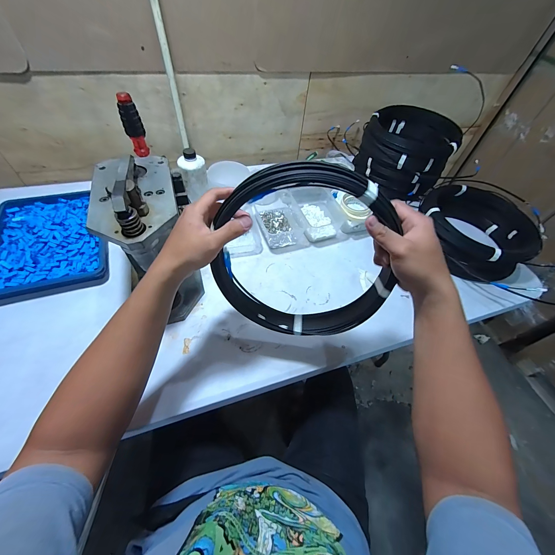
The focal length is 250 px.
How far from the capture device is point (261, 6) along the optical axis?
67.3cm

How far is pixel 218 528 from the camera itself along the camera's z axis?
0.254 meters

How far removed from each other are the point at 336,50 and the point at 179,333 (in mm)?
1002

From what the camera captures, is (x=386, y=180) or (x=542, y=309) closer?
(x=386, y=180)

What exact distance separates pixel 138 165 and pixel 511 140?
1.530 meters

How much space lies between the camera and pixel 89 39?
0.626 m

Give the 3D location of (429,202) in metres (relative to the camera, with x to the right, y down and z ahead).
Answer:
(0.418, -0.206, 0.684)

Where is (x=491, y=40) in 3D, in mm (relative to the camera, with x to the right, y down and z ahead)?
(750, -832, 872)

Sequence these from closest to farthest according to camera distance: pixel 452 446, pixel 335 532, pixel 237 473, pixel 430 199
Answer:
pixel 452 446, pixel 335 532, pixel 237 473, pixel 430 199

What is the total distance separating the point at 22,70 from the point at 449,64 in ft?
4.366

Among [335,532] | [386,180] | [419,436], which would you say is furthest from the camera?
[386,180]

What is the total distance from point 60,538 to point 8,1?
990mm

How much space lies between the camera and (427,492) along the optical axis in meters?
0.295

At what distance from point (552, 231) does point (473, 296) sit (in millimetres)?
811

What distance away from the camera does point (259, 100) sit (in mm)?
862

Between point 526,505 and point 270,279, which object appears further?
point 526,505

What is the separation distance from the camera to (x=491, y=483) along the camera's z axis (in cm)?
26.2

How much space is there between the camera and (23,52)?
0.615 m

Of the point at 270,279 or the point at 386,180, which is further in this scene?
the point at 386,180

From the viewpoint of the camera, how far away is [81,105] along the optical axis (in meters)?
0.713

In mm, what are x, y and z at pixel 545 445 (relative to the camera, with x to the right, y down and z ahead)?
(1198, 752, 1110)

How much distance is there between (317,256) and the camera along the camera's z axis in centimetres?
68.4

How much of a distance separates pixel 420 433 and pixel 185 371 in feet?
1.271
